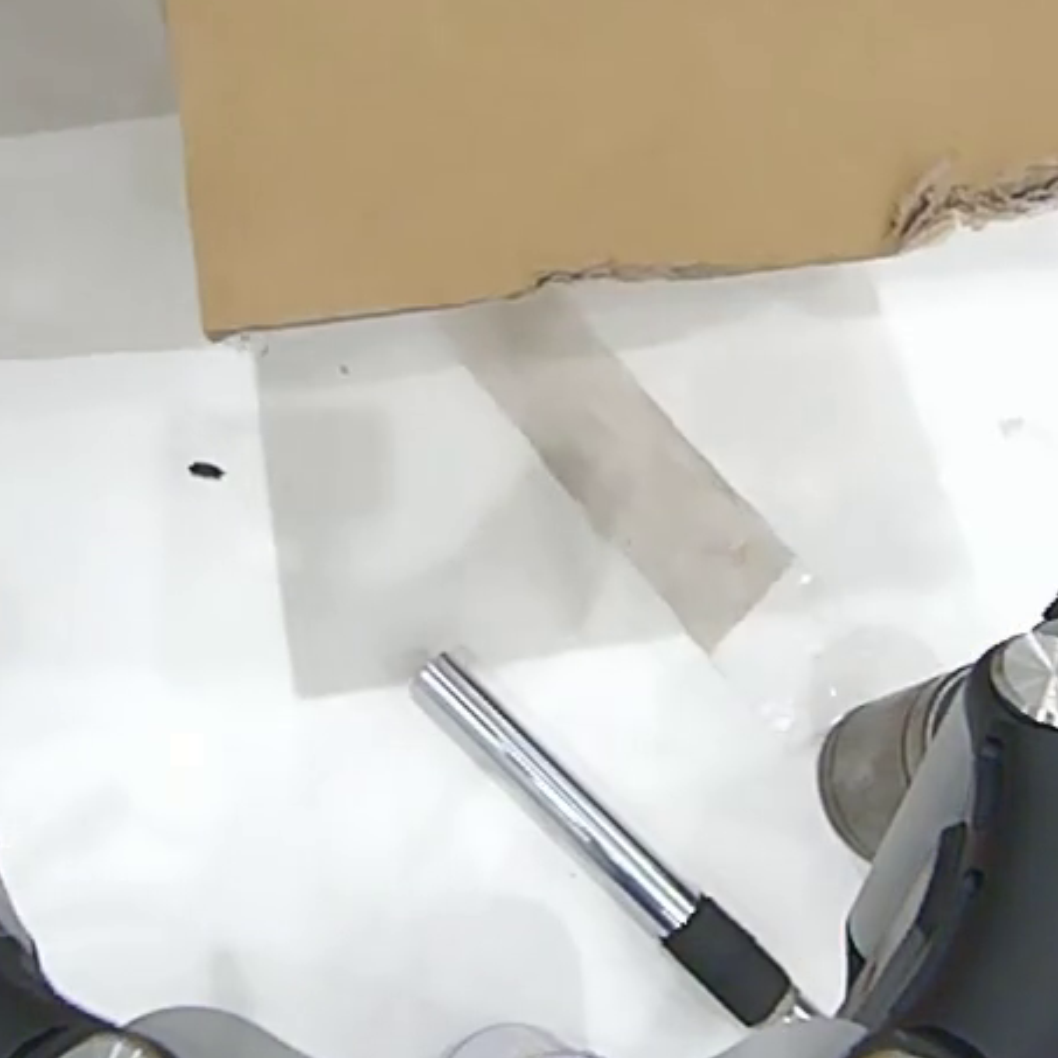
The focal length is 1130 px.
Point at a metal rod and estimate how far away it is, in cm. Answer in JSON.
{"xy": [463, 708], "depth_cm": 33.0}
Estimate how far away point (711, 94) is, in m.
0.24
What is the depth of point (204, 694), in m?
0.33
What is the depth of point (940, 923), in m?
0.07
